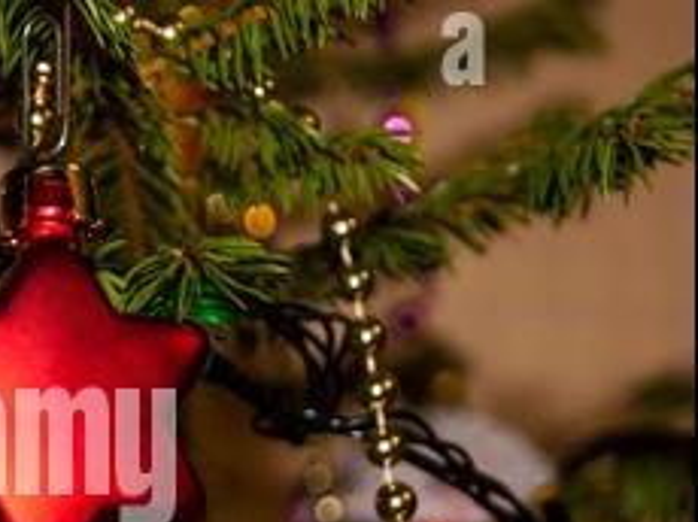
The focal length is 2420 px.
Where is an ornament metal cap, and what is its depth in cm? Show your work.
Pixel: (50, 204)
Opposite edges: (1, 204), (95, 207)
Apparent span = √((95 - 1)² + (207 - 204)²) = 94 px
True span ≈ 1.9 cm
Distance = focal length · true span / apparent span = 2420 · 1.9 / 94 = 48.9 cm
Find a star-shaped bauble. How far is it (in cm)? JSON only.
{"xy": [40, 420], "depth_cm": 47.4}
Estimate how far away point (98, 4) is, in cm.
48.8
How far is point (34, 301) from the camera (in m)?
0.479
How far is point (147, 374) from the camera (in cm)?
48.0
